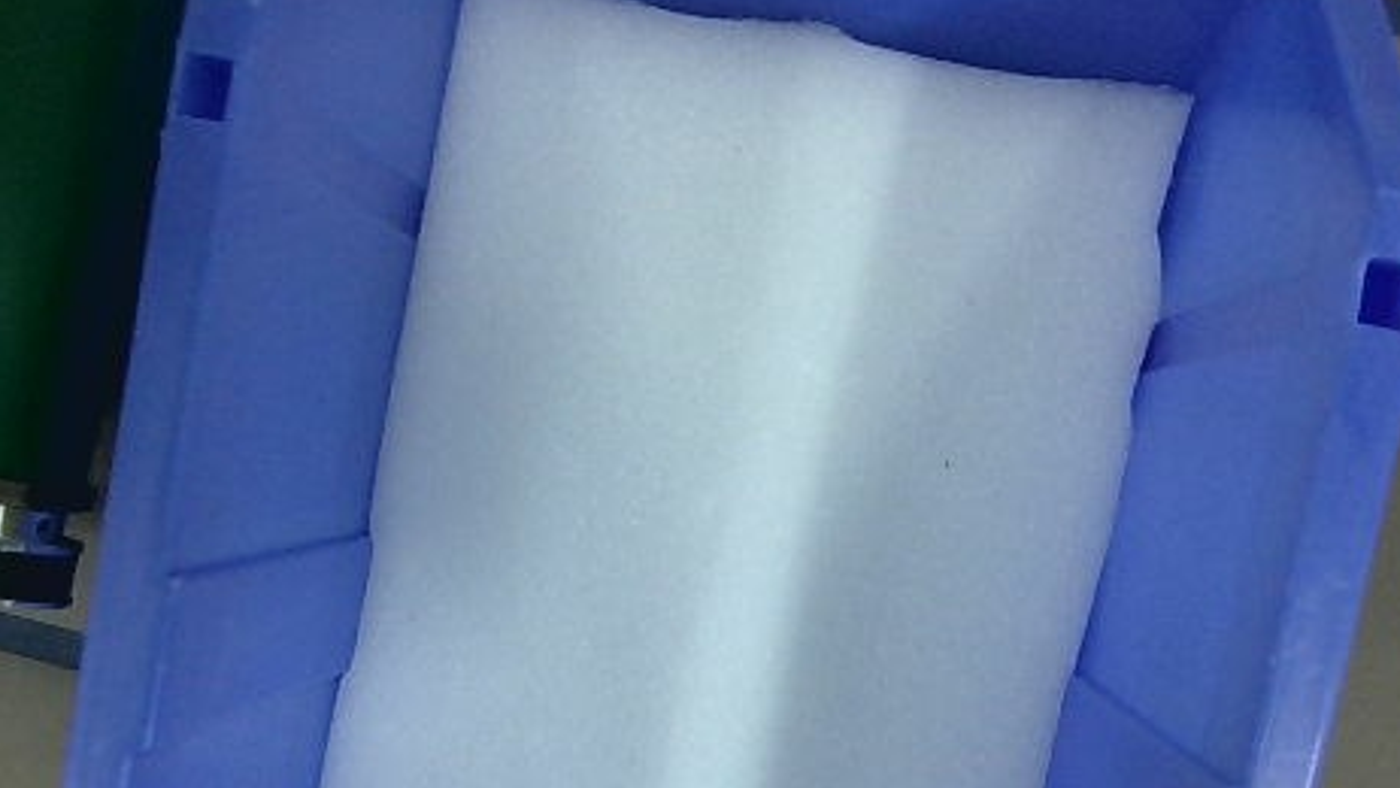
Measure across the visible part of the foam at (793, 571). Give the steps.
Actual size ≈ 15.8 cm
Edges: (376, 495), (1082, 625)
Apparent size = √((1082 - 376)² + (625 - 495)²) = 718 px
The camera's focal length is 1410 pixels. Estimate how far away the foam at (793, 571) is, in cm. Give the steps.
Distance = focal length · actual size / apparent size = 1410 · 15.8 / 718 = 31.0 cm
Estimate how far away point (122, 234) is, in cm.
29.7
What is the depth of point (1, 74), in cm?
29.1
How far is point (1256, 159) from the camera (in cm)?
25.7
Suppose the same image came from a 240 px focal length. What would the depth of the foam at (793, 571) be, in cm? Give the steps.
Distance = focal length · actual size / apparent size = 240 · 15.8 / 718 = 5.3 cm
